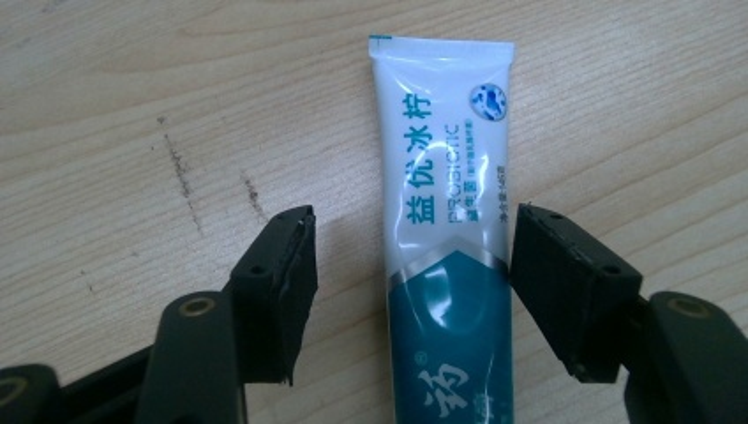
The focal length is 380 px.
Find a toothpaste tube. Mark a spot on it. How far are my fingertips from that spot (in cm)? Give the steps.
Where the fingertips would meet: at (406, 237), depth ≈ 11.4 cm
Toothpaste tube: at (440, 76), depth ≈ 11.5 cm
Ahead = object depth - fingertip depth = 11.5 - 11.4 = 0.1 cm
Right of the fingertips ≈ 1.0 cm
Down from the fingertips ≈ -4.8 cm
Straight-line distance = √(ahead² + right² + down²) = √(0.1² + 1.0² + (-4.8)²) = 4.9 cm
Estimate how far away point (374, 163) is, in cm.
12.7
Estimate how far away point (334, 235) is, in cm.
12.6
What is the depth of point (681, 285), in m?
0.121
